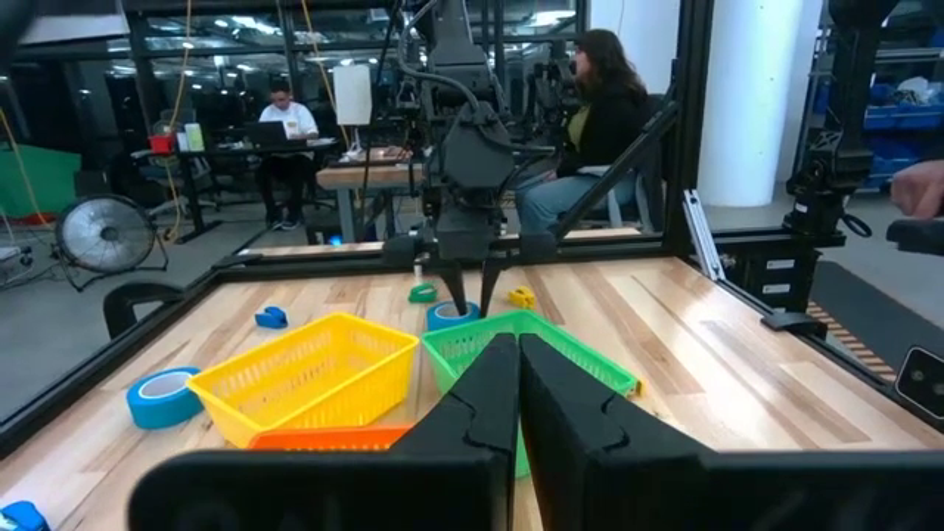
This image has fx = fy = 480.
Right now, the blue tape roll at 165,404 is 40.7 centimeters from the gripper tips.
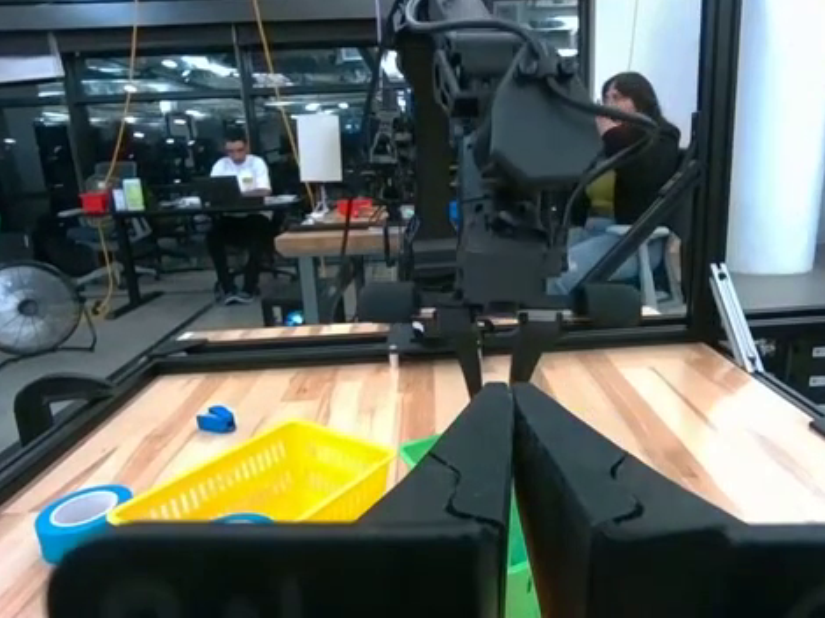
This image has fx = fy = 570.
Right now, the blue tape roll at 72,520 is 42.3 centimeters from the gripper tips.
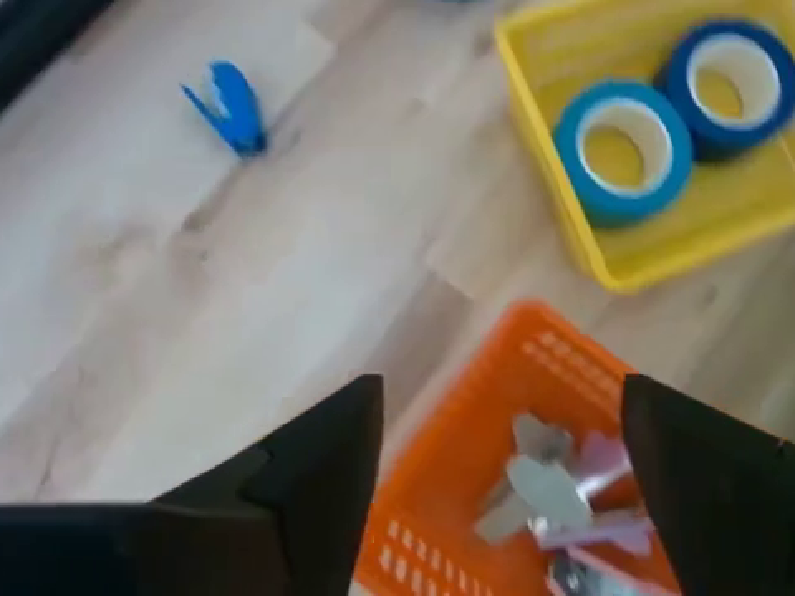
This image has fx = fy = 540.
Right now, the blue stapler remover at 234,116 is 19.0 centimeters from the gripper tips.
